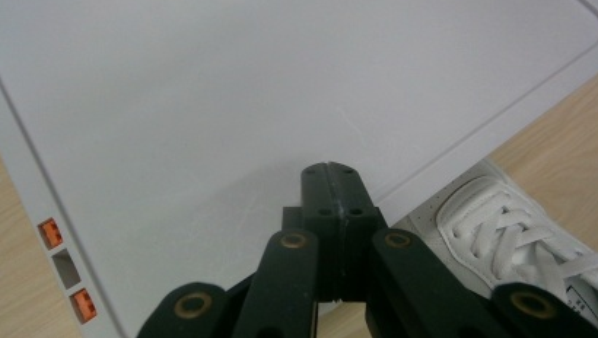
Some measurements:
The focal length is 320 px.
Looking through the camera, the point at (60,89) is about 0.123 m away.
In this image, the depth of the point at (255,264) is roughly 0.107 m.
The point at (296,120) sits 0.124 m from the camera.
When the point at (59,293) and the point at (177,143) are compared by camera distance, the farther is the point at (59,293).
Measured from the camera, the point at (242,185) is 0.115 m away.
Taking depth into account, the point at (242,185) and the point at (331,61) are 0.064 m apart.
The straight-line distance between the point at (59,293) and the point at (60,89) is 0.207 m.
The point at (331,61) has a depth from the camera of 0.133 m.
